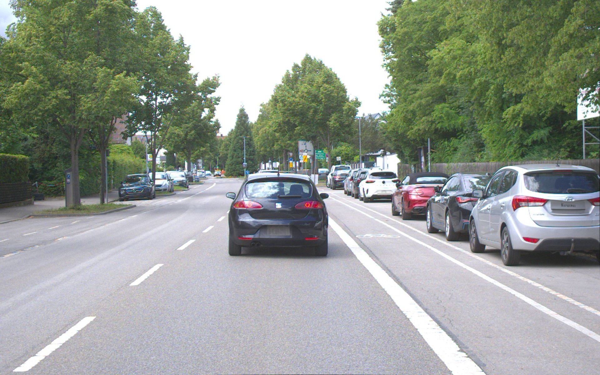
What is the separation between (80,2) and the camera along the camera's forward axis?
40373mm

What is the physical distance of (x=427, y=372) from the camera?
813cm

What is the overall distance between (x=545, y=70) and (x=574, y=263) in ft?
28.4

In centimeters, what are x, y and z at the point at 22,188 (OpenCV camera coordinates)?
(-1199, 20, 4662)

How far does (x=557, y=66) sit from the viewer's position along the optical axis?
2454cm

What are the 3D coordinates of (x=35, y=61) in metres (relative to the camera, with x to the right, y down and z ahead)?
(-9.82, -4.56, 40.07)

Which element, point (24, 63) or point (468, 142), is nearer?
point (24, 63)

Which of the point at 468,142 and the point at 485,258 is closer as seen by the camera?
the point at 485,258

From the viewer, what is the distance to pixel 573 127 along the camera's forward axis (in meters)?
39.6

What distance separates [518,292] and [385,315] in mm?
2950

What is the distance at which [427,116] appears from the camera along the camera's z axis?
2214 inches

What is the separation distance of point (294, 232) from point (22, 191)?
3162cm

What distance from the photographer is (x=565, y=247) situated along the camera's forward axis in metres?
16.3

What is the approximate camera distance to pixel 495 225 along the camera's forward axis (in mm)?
18410

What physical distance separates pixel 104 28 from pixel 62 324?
34.4 metres

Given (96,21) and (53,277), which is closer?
(53,277)

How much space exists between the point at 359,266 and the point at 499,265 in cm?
230

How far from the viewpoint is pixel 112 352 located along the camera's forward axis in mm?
8868

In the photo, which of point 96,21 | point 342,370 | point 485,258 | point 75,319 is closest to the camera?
point 342,370

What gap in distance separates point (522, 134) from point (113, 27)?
15570 mm

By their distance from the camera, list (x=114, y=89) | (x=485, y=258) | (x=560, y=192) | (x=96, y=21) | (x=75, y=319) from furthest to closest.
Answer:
1. (x=96, y=21)
2. (x=114, y=89)
3. (x=485, y=258)
4. (x=560, y=192)
5. (x=75, y=319)

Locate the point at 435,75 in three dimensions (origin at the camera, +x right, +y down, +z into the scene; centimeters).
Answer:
(748, -587, 5822)

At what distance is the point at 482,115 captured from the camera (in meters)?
46.7
